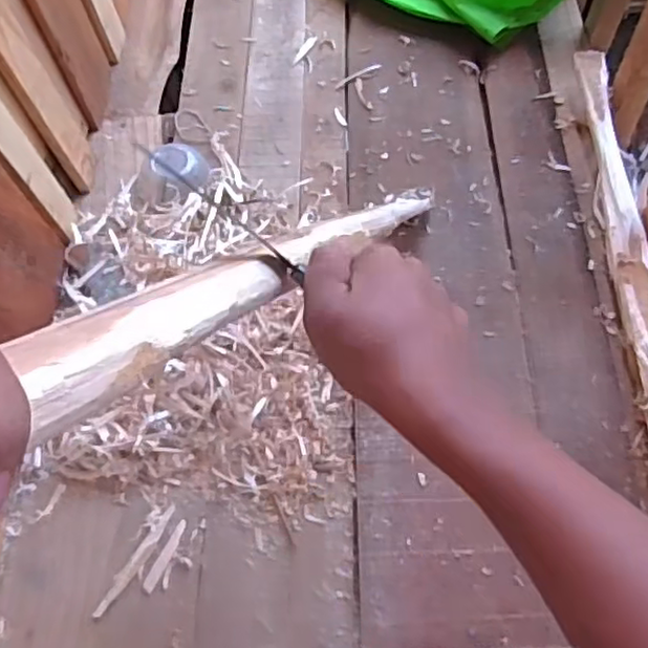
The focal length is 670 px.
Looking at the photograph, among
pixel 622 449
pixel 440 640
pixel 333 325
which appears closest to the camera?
pixel 333 325

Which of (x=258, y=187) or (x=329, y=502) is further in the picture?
(x=258, y=187)

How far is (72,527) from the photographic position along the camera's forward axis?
0.700 meters

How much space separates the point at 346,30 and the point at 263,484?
0.677 m

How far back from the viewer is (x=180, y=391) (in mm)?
712

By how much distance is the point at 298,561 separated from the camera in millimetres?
685

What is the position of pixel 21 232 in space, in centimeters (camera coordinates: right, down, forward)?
(-32.5, -10.0, 72.8)

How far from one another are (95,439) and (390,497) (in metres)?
0.300

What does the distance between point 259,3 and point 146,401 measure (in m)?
0.679

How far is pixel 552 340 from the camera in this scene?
2.536 ft

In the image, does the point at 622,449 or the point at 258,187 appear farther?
the point at 258,187

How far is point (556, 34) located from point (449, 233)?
41.6 centimetres

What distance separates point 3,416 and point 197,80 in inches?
34.81

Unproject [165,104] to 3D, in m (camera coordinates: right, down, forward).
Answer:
(-0.231, -0.321, 0.958)

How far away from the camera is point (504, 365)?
765 mm

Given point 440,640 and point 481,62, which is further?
point 481,62

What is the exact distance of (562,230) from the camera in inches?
32.37

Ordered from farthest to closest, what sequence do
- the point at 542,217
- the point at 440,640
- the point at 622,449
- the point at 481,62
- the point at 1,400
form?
the point at 481,62 → the point at 542,217 → the point at 622,449 → the point at 440,640 → the point at 1,400

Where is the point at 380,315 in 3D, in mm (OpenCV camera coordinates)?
(30, -6, 360)

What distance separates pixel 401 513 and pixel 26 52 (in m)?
0.637

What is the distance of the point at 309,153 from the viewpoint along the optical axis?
904 millimetres

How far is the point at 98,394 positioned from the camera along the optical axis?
0.232m

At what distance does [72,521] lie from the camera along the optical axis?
0.704m
